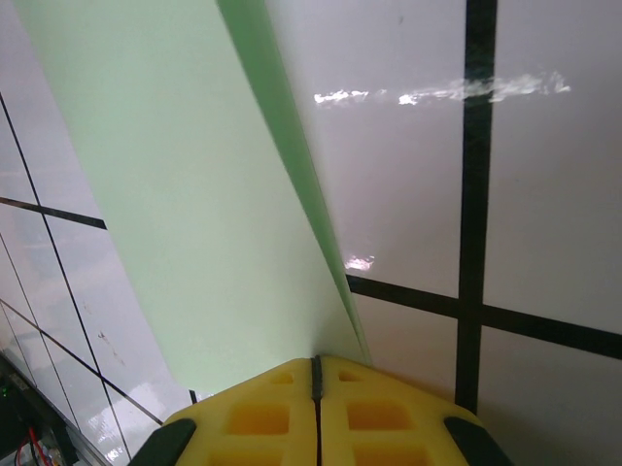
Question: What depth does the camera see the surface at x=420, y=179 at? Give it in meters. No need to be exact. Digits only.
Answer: 0.06

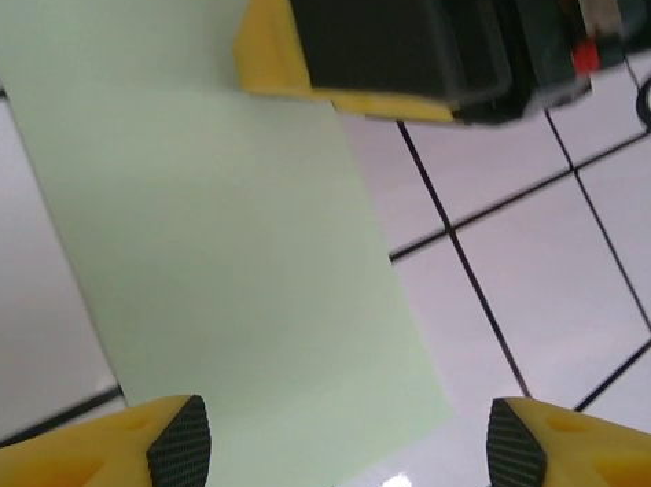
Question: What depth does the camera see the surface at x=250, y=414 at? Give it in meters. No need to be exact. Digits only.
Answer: 0.18

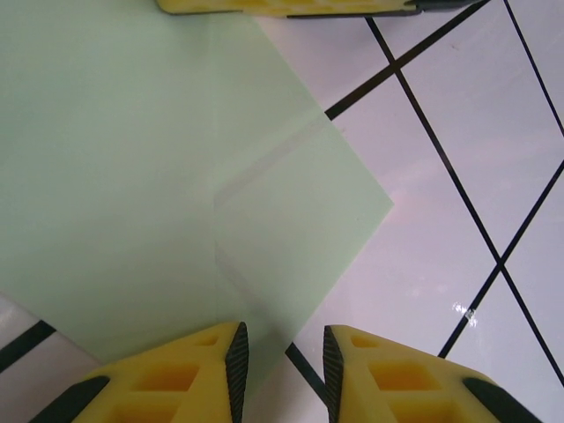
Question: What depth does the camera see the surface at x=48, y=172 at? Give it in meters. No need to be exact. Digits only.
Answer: 0.08

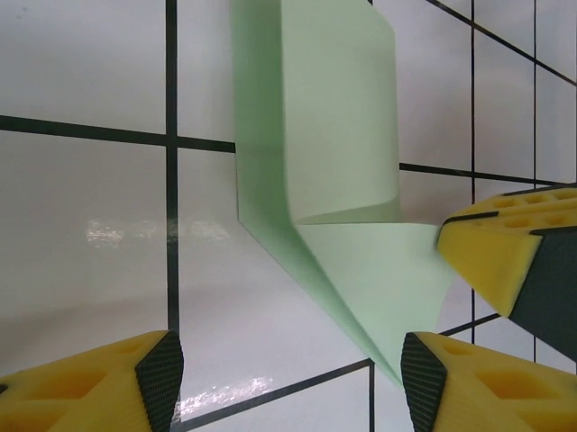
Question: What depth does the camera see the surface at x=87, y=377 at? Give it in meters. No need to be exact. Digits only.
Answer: 0.07

